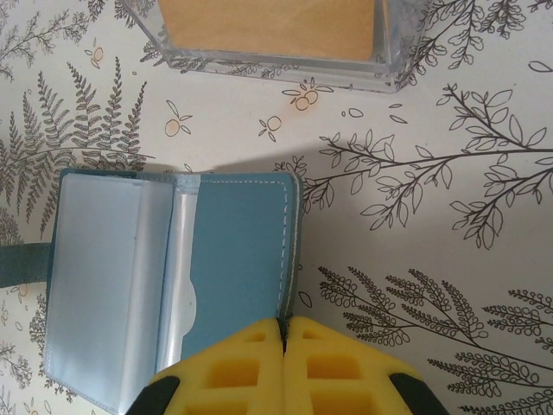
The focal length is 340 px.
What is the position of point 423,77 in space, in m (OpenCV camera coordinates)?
(0.044, -0.040, 0.103)

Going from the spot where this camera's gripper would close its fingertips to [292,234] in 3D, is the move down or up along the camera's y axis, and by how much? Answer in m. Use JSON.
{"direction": "up", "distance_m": 0.028}

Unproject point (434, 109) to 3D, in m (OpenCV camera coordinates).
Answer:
(0.047, -0.029, 0.101)

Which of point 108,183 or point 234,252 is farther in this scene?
point 108,183

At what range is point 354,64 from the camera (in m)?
0.104

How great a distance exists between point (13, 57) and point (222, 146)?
0.191 m

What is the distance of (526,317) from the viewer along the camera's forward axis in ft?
0.286

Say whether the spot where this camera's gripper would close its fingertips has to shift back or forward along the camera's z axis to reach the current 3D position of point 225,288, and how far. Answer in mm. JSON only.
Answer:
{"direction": "forward", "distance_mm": 20}

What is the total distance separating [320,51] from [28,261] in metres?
0.177

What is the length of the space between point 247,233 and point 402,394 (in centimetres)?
6.4

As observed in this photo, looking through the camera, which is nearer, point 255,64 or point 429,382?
point 429,382

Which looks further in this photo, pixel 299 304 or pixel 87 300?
pixel 87 300

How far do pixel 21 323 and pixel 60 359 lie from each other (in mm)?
72

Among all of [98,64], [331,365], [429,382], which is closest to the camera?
[331,365]

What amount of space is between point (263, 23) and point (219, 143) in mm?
48

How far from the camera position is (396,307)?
102mm

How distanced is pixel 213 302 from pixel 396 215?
67 millimetres

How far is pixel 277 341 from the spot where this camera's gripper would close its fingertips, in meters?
0.018

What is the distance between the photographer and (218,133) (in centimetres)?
13.8

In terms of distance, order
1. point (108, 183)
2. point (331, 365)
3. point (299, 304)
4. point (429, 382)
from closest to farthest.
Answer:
point (331, 365), point (429, 382), point (299, 304), point (108, 183)

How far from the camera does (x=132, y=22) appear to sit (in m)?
0.168

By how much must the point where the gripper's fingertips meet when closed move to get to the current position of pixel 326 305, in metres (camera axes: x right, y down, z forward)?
(0.015, -0.003, 0.019)

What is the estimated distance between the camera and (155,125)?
0.510 ft

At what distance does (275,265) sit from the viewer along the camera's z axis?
0.100 metres

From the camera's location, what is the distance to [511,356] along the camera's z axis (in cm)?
8.8

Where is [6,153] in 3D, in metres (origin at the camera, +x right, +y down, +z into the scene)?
(-0.179, -0.035, 0.219)

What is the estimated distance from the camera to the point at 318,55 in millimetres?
108
